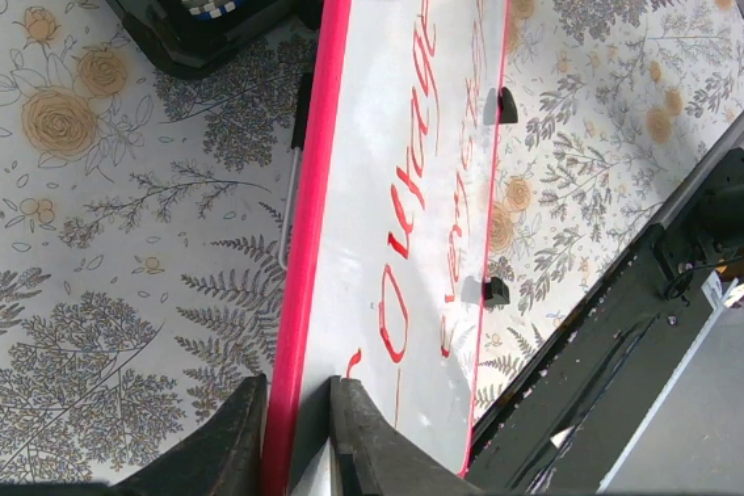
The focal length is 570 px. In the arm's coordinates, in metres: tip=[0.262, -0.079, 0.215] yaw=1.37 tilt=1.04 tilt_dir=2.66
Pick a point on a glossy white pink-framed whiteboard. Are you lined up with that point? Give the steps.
Glossy white pink-framed whiteboard: at (389, 242)
Where the gripper would land if lowered straight down: (157, 383)
Error right in the picture ≈ 0.036 m
Error up in the picture ≈ 0.047 m
Picture right, in the arm's axes = (cos(yaw), sin(yaw)) = (cos(1.37), sin(1.37)) = (0.199, 0.980)
Picture up, in the arm's axes = (-sin(yaw), cos(yaw)) = (-0.980, 0.199)
Move = error right * picture right + error up * picture up = 0.036 * (0.199, 0.980) + 0.047 * (-0.980, 0.199) = (-0.039, 0.045) m
Goal = tip + move = (0.262, -0.079) + (-0.039, 0.045) = (0.223, -0.034) m
Length of the move = sqrt((-0.039)^2 + 0.045^2) = 0.060 m
Lined up (within 0.02 m)? 0.060 >= 0.02, so no
